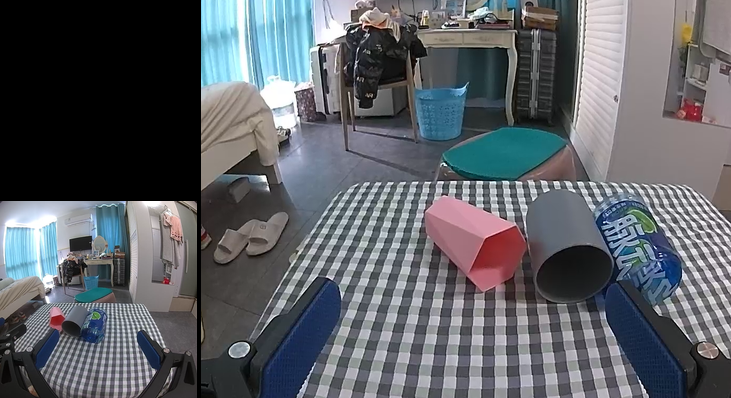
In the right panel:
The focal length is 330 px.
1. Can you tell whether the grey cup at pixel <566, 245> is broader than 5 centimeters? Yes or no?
yes
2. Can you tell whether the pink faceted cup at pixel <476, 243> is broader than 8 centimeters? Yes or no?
no
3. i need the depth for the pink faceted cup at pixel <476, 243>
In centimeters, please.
approx. 27.0 centimeters
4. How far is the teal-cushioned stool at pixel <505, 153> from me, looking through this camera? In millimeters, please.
approx. 698 millimeters
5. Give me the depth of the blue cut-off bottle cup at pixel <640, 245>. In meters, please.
approx. 0.256 meters
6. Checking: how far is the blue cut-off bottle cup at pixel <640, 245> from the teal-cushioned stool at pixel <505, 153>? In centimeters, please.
approx. 46.6 centimeters
